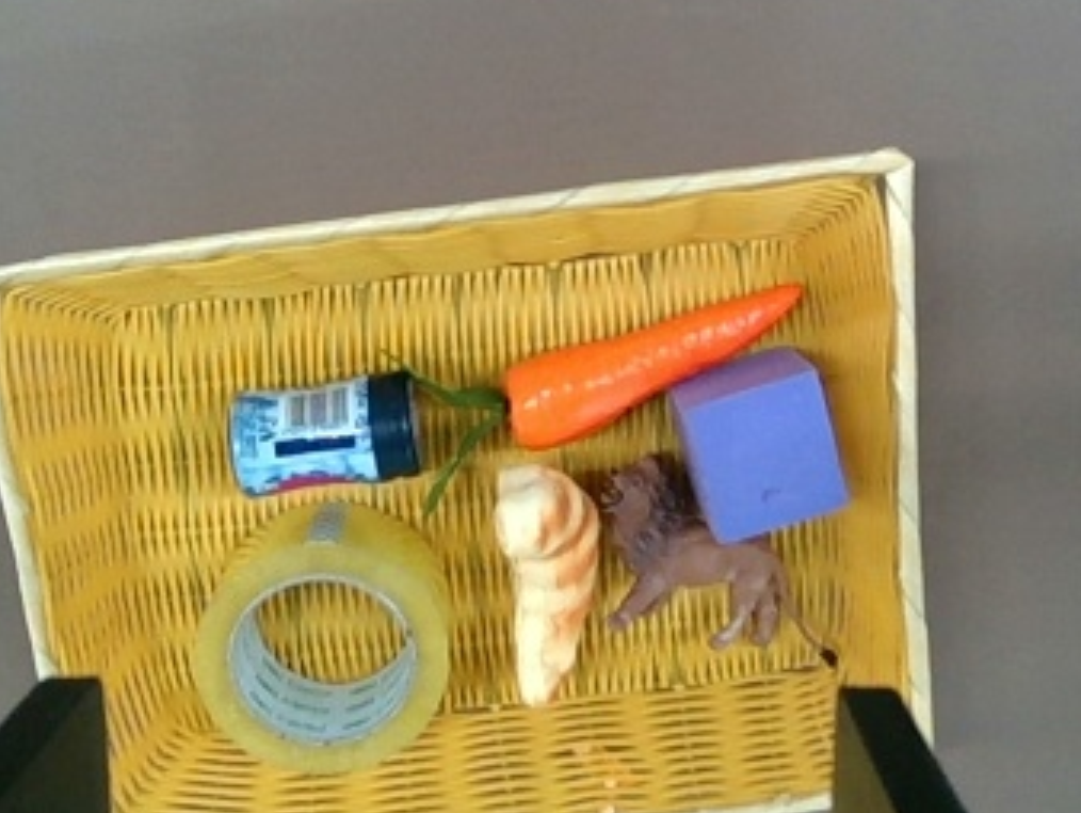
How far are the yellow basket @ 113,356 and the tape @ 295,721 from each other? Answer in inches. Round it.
7 inches

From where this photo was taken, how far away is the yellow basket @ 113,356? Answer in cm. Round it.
I'd say 56 centimetres.

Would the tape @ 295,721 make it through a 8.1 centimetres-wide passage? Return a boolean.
False

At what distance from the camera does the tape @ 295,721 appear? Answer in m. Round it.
Maybe 0.56 metres.

